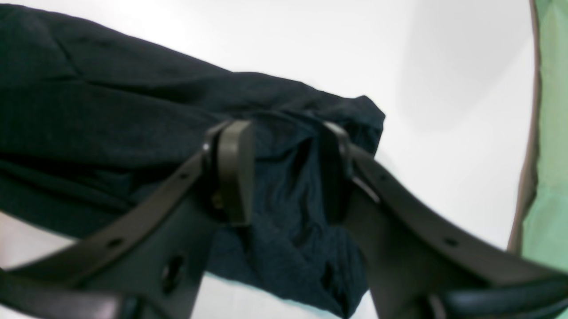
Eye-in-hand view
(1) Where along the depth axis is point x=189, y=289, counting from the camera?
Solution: 7.9 centimetres
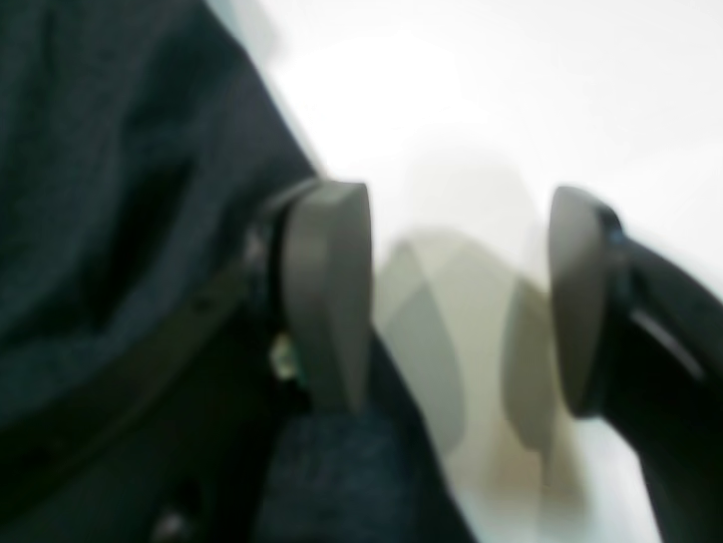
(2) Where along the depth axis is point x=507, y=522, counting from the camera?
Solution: 10.3 centimetres
